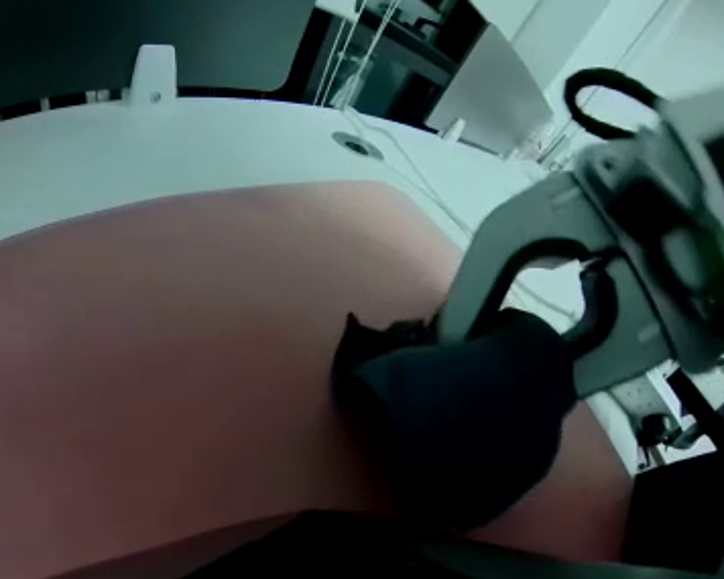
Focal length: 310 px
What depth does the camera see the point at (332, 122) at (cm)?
39.3 cm

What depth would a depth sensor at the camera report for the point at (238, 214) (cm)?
17.7 cm

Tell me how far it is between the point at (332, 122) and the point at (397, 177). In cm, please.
12.8 cm

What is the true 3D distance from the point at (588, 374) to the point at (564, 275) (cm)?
39.4 cm

